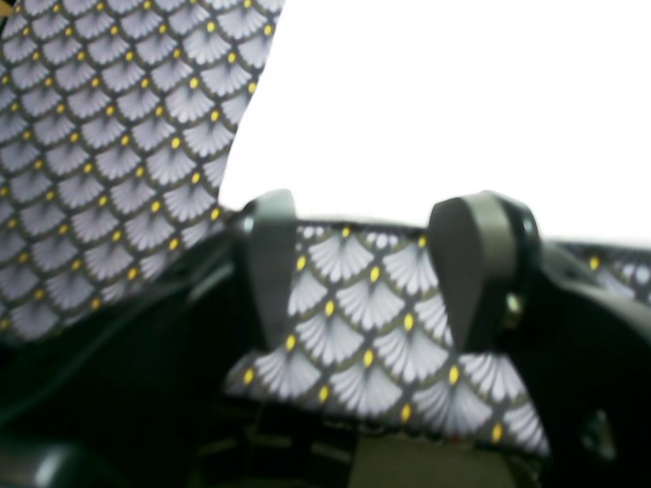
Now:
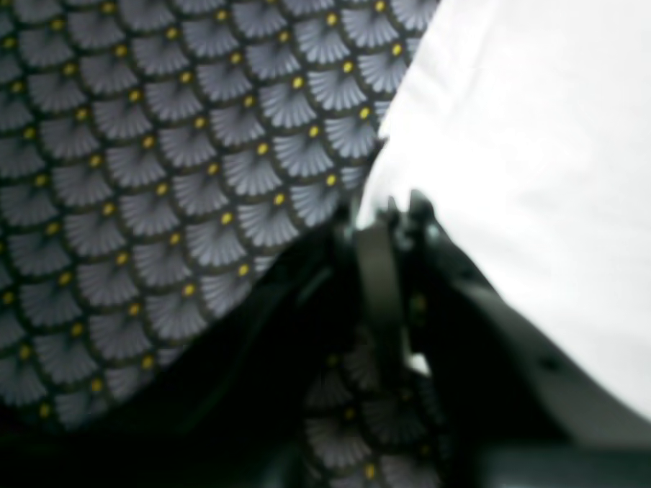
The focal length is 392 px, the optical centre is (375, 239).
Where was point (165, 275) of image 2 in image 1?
[138, 200]
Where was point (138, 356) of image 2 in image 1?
[127, 269]
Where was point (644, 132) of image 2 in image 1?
out of view
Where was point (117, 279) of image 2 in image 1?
[102, 216]
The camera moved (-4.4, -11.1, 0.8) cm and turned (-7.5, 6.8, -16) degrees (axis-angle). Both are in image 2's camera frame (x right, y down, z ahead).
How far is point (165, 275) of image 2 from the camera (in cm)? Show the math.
Same point in image 1: (138, 200)
Lens distortion: small
Corrected for the turn = (138, 200) rotated by (7.5, -6.8, 16) degrees = (90, 63)
Parallax in y = 63 - 275 = -212 px
Pixels from centre = 63 - 239 = -176 px
Depth = (focal length * move down - pixels from centre * move ahead) / parallax = (392 * (-11.1) - (-176) * 0.8) / (-212) = (-4351.2 - (-140.8)) / (-212) = -4210.4 / (-212) = 19.9 cm
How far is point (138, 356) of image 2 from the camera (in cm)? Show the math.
Same point in image 1: (127, 269)
Lens distortion: small
Corrected for the turn = (127, 269) rotated by (7.5, -6.8, 16) degrees = (63, 135)
Parallax in y = 135 - 356 = -221 px
Pixels from centre = 135 - 239 = -104 px
Depth = (focal length * move down - pixels from centre * move ahead) / parallax = (392 * (-11.1) - (-104) * 0.8) / (-221) = (-4351.2 - (-83.2)) / (-221) = -4268 / (-221) = 19.3 cm
